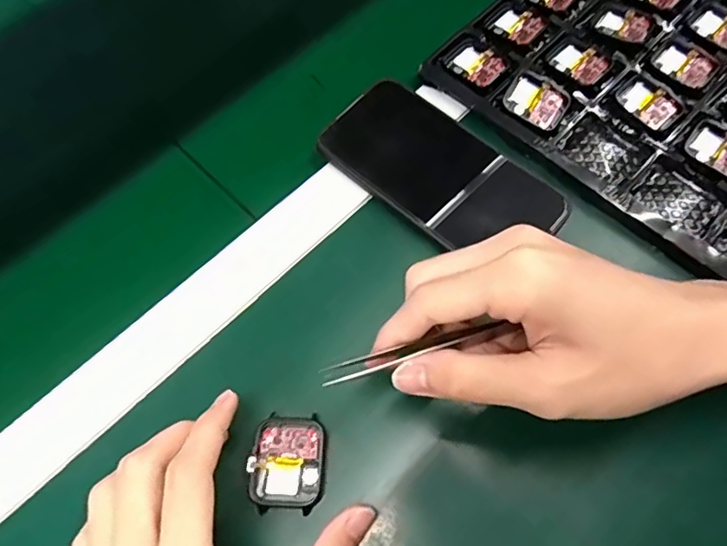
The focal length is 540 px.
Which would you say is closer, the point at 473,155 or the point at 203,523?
the point at 203,523

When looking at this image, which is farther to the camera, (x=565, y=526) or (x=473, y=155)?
(x=473, y=155)

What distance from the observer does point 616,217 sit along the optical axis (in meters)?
0.337

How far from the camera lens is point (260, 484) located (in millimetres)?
288

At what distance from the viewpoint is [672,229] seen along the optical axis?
32.3 cm

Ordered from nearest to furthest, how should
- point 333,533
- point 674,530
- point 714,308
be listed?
point 714,308
point 333,533
point 674,530

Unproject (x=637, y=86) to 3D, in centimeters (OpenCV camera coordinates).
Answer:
(19.4, -13.3, 37.0)

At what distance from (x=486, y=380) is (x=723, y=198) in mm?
226

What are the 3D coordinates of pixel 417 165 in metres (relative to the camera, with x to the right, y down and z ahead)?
(0.036, -0.072, 0.356)

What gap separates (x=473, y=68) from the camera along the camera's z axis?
393mm

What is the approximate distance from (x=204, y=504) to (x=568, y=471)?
207 mm

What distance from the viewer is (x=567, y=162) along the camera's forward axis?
34.7cm

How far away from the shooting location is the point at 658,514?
0.299 metres

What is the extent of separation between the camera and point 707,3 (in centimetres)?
39.6

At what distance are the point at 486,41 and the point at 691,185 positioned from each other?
0.178 m

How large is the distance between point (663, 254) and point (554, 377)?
0.163 metres

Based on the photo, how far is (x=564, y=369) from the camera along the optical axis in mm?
217

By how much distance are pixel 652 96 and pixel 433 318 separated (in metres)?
0.257

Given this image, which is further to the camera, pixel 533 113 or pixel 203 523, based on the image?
pixel 533 113

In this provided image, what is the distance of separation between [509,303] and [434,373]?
4.7cm

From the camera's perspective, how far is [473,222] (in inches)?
13.49

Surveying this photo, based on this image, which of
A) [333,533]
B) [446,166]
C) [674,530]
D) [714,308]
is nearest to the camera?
[714,308]

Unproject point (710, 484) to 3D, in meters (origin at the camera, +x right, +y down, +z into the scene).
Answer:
(0.190, 0.115, 0.290)
